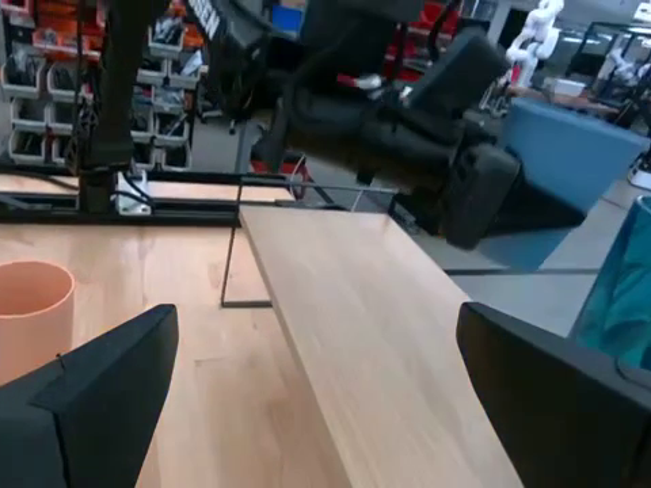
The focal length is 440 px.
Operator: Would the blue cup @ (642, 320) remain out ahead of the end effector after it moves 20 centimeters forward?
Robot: no
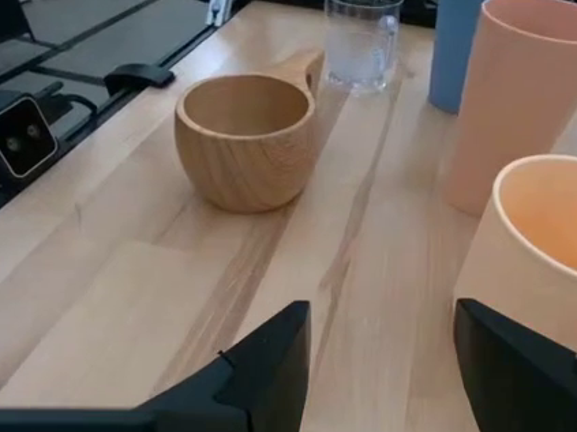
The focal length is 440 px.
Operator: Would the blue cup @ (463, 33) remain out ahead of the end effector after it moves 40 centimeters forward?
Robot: no
